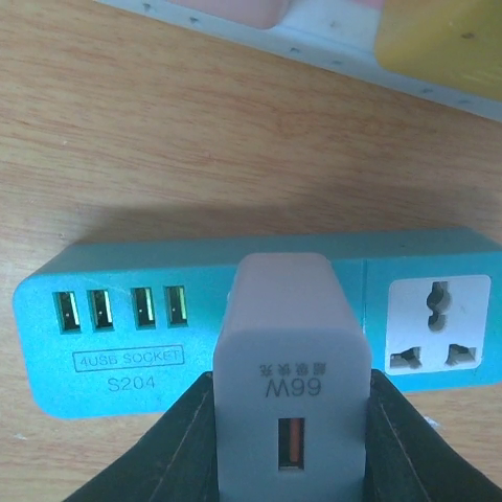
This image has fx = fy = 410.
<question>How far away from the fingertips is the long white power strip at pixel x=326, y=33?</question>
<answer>3.6 inches</answer>
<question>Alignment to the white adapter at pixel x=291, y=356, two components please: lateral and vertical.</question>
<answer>left: 0.0 inches, then up: 0.9 inches</answer>
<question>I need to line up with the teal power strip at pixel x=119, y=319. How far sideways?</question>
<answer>left: 2.0 inches</answer>
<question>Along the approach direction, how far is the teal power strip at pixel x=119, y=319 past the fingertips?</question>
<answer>1.1 inches</answer>
